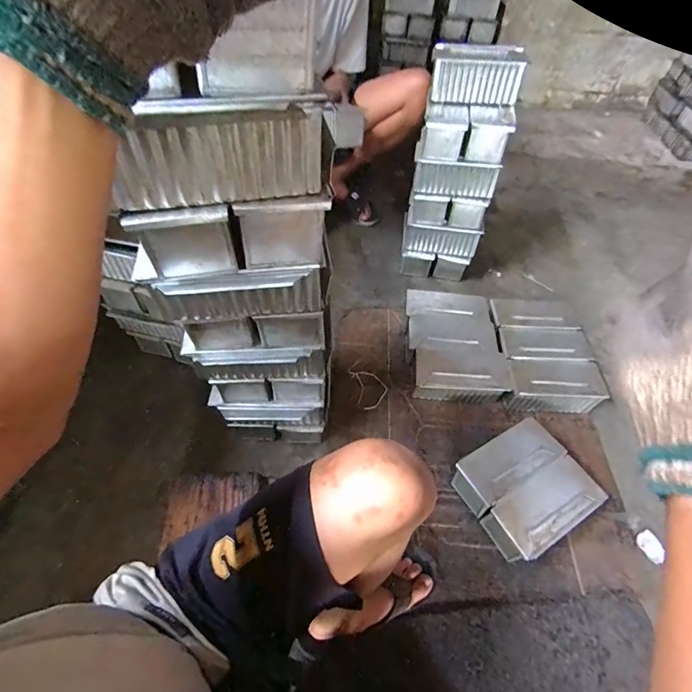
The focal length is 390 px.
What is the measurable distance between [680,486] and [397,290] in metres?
0.96

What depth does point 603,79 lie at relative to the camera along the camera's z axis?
193.0 cm

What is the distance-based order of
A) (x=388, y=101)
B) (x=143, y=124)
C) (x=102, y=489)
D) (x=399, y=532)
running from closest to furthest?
(x=143, y=124)
(x=399, y=532)
(x=102, y=489)
(x=388, y=101)

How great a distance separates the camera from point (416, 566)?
2.272 feet

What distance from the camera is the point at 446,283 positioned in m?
1.18

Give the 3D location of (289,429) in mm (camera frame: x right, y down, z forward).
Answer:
(-112, 166, 783)

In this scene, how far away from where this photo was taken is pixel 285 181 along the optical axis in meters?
0.35

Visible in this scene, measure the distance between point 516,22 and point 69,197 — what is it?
2.32 m

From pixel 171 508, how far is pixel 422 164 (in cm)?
89.5

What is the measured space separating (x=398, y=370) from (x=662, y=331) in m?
0.71

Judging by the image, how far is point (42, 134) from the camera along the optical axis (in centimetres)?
16.4

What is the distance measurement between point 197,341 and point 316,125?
1.138 ft

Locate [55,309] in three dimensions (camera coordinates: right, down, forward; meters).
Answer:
(-0.152, -0.019, 0.205)

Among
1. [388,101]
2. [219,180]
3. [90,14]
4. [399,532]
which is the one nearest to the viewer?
[90,14]

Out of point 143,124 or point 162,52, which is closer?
point 162,52

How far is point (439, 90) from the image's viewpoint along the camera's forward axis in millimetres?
906

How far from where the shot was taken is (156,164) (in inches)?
12.27

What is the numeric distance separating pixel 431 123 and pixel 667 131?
1.64 meters

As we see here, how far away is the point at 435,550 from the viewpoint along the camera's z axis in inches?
28.06

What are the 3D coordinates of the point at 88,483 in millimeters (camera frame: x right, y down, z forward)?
(-511, 273, 779)

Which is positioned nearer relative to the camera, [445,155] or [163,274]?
[163,274]

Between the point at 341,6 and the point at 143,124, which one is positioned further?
the point at 341,6

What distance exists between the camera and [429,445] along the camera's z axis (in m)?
0.85
